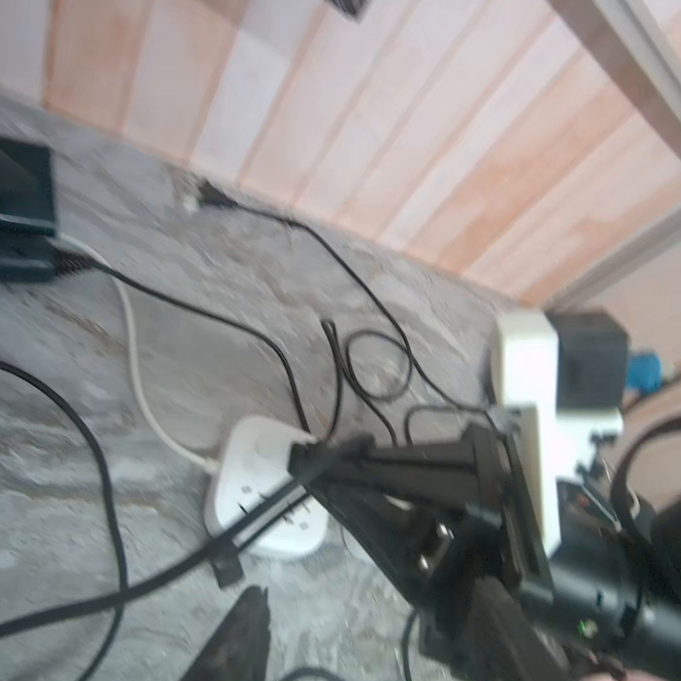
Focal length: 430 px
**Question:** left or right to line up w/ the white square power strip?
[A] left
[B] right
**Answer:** [A]

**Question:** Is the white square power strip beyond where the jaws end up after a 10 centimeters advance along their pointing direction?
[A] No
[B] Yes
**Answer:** [B]

